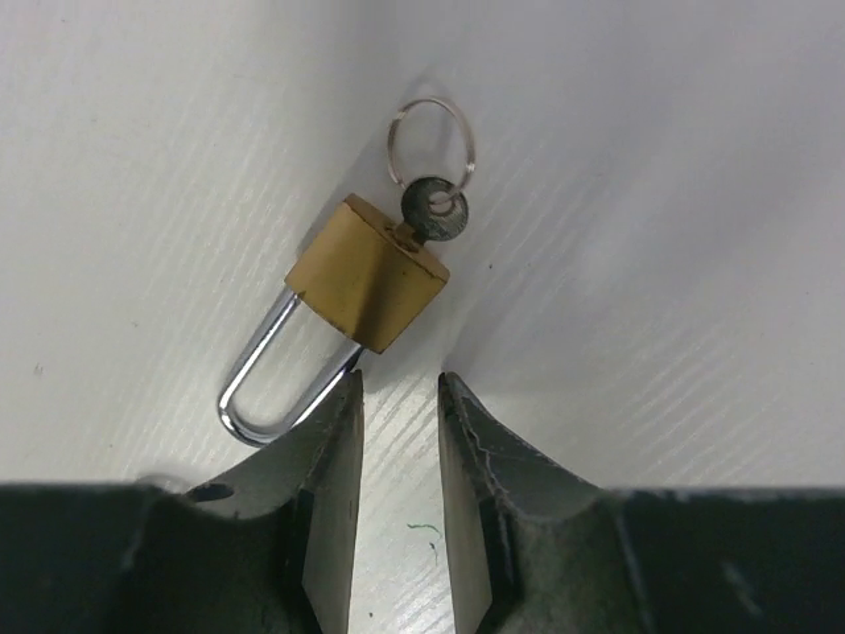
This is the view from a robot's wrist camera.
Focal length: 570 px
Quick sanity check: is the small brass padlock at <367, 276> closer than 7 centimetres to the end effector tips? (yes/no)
yes
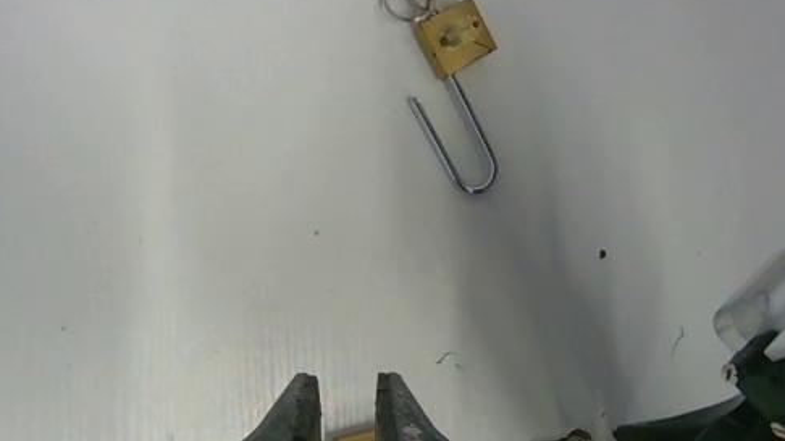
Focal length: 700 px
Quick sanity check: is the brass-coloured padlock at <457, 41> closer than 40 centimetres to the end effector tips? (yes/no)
yes
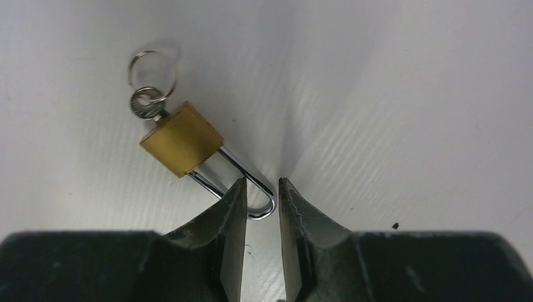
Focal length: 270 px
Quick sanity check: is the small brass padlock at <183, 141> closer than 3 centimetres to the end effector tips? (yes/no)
no
